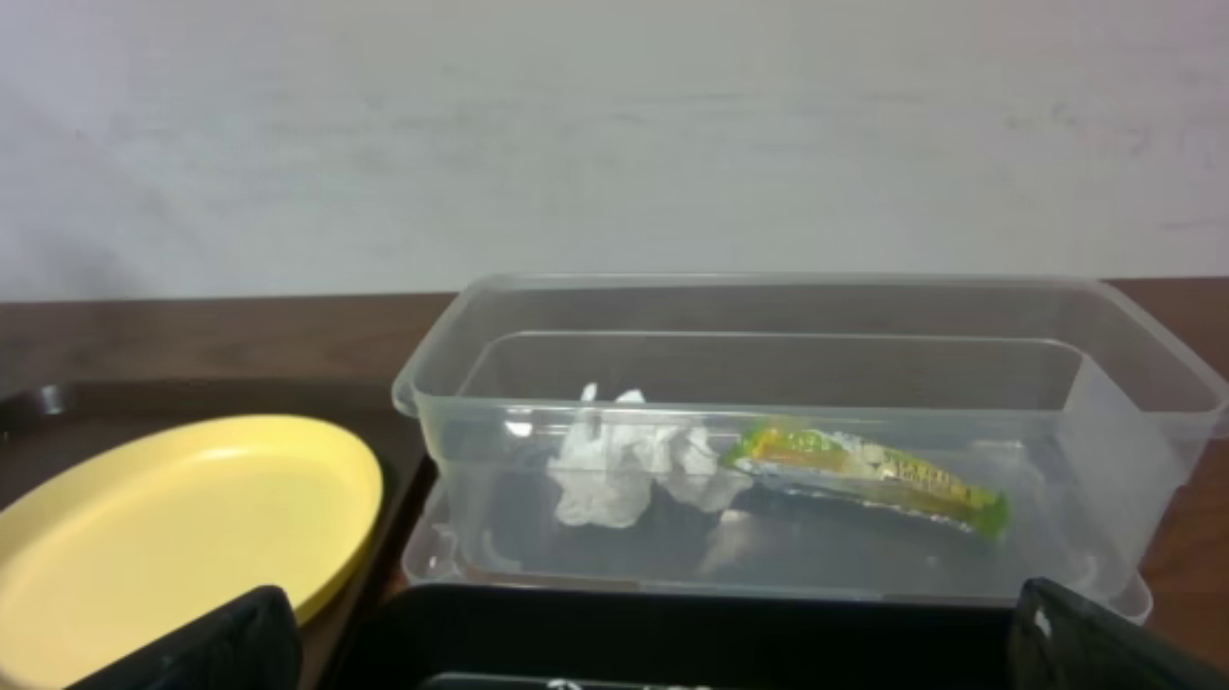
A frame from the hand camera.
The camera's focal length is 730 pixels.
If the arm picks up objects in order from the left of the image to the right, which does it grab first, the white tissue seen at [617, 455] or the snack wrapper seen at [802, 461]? the white tissue
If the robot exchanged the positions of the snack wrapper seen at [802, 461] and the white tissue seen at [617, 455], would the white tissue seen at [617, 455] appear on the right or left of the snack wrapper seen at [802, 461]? right
